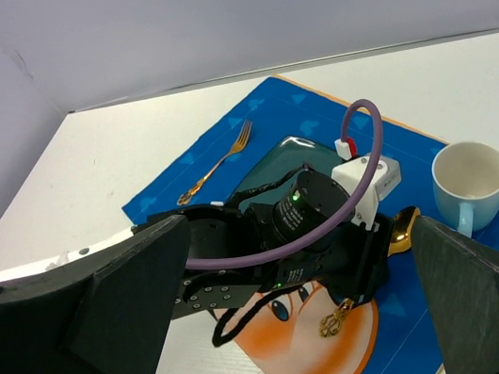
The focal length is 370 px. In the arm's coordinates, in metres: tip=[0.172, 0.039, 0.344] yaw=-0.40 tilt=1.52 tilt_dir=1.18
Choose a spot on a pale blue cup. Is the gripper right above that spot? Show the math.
Pale blue cup: pixel (470, 176)
Where the gripper would land: (391, 372)
Error right in the picture: about 0.134 m
Error up in the picture: about 0.209 m
Picture right, in the arm's axes = (cos(yaw), sin(yaw)) = (cos(-0.40), sin(-0.40)) = (0.921, -0.389)
Picture up, in the arm's axes = (-sin(yaw), cos(yaw)) = (0.389, 0.921)
Move = error right * picture right + error up * picture up = 0.134 * (0.921, -0.389) + 0.209 * (0.389, 0.921) = (0.205, 0.140) m
Target = tip + move = (0.172, 0.039) + (0.205, 0.140) = (0.377, 0.179) m
Distance to move = sqrt(0.205^2 + 0.140^2) = 0.248 m
Lined up (within 0.02 m)? 0.248 >= 0.02, so no
